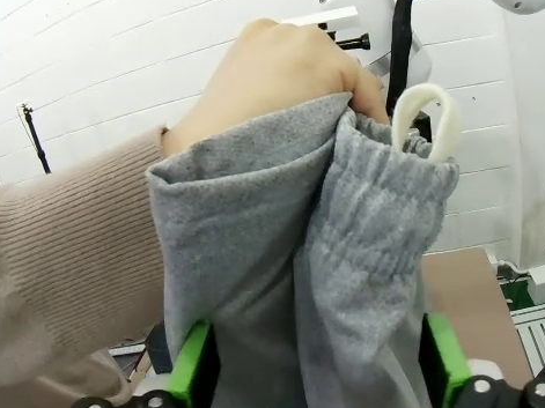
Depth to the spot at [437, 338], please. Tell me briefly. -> Close to 0.12 m.
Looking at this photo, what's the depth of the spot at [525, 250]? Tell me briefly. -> Its depth is about 1.80 m.
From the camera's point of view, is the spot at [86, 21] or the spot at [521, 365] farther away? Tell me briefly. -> The spot at [86, 21], I'd say.
